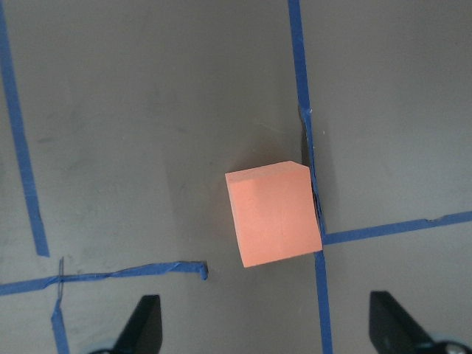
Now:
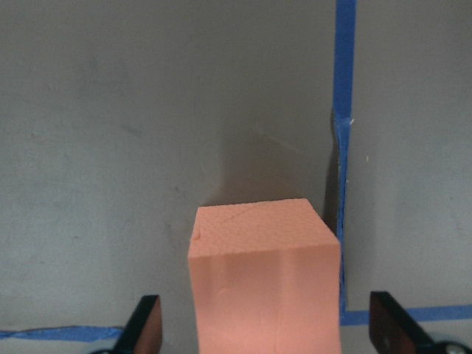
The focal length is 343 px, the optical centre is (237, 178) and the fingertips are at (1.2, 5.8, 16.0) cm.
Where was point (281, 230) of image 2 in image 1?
[277, 170]
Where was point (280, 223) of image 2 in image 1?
[277, 168]
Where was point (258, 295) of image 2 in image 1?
[269, 201]
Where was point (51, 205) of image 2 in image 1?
[134, 182]
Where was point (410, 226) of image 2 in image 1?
[356, 172]
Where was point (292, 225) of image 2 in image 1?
[283, 167]
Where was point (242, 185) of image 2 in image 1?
[250, 157]
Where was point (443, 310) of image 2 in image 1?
[389, 227]
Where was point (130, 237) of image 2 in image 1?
[184, 197]
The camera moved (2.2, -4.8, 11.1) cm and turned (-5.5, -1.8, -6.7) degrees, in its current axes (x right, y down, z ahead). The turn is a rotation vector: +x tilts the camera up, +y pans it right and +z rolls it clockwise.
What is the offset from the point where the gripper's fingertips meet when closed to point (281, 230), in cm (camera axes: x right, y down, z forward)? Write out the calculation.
Same point in image 1: (277, 170)
Lens distortion: small
With the camera's turn undone = (277, 170) rotated by (5.5, 1.8, 6.7) degrees = (291, 142)
Shift in y = 142 − 230 = -88 px
Pixels from centre = 142 − 178 = -36 px
Depth = (focal length × move down − pixels from centre × move ahead) ÷ shift = (343 × (-4.8) − (-36) × 11.1) ÷ (-88) = (-1646.4 − (-399.6)) ÷ (-88) = -1246.8 ÷ (-88) = 14.2 cm
Right of the camera = (x − centre x) × depth ÷ focal length = (281 − 237) × 14.2 ÷ 343 = 1.8 cm
Down from the camera = (y − centre y) × depth ÷ focal length = (230 − 178) × 14.2 ÷ 343 = 2.2 cm
From the fingertips = (right, down, depth) − fingertips = (1.8, 2.2, 14.2) − (1.2, 5.8, 16.0) = (0.6, -3.6, -1.8) cm
Between the fingers? no
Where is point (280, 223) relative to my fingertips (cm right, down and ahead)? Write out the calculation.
Same point in image 1: (277, 168)
Lens distortion: small
With the camera's turn undone = (277, 168) rotated by (5.5, 1.8, 6.7) degrees = (291, 140)
Shift in y = 140 − 223 = -83 px
Pixels from centre = 140 − 178 = -38 px
Depth = (focal length × move down − pixels from centre × move ahead) ÷ shift = (343 × (-4.8) − (-38) × 11.1) ÷ (-83) = (-1646.4 − (-421.8)) ÷ (-83) = -1224.6 ÷ (-83) = 14.8 cm
Right of the camera = (x − centre x) × depth ÷ focal length = (280 − 237) × 14.8 ÷ 343 = 1.9 cm
Down from the camera = (y − centre y) × depth ÷ focal length = (223 − 178) × 14.8 ÷ 343 = 1.9 cm
From the fingertips = (right, down, depth) − fingertips = (1.9, 1.9, 14.8) − (1.2, 5.8, 16.0) = (0.7, -3.9, -1.2) cm
Between the fingers? no
